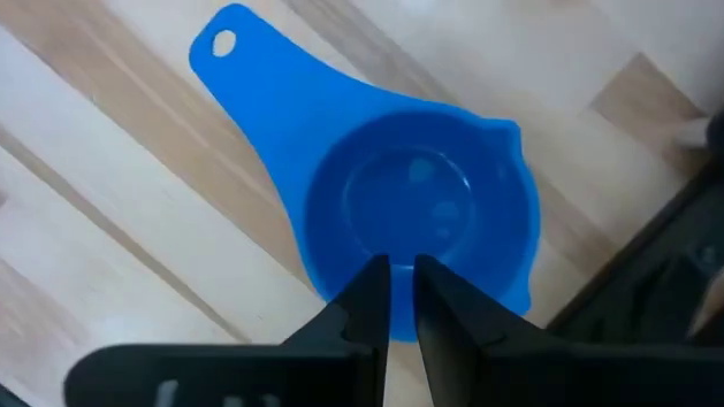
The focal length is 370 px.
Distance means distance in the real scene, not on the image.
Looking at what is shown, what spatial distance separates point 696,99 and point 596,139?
46mm

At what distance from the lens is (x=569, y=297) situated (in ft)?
0.582

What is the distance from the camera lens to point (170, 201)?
0.173 meters

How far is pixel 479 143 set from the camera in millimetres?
120

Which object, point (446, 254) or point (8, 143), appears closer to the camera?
point (446, 254)

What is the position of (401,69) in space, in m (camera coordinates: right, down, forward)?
(0.017, -0.058, 0.162)

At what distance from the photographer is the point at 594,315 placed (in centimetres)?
16.7

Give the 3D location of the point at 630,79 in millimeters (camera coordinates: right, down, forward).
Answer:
(118, -54, 161)

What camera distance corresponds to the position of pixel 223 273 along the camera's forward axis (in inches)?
7.01

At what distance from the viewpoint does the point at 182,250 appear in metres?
0.176

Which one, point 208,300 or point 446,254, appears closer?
point 446,254

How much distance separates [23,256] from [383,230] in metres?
0.174

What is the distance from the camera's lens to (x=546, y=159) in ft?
0.548

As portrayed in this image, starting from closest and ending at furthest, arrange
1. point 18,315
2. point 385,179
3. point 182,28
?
point 385,179 < point 182,28 < point 18,315

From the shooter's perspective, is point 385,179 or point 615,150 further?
point 615,150

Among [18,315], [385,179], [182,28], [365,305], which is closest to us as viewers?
[365,305]

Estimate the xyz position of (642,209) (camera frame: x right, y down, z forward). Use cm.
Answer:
(13.1, 0.3, 17.0)

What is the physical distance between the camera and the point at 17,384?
18.9cm

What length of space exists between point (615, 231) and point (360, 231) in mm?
123

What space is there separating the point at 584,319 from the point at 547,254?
0.108 feet

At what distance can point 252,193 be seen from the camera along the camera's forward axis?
0.172 meters

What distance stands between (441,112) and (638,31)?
0.113m

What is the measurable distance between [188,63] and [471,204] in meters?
0.134
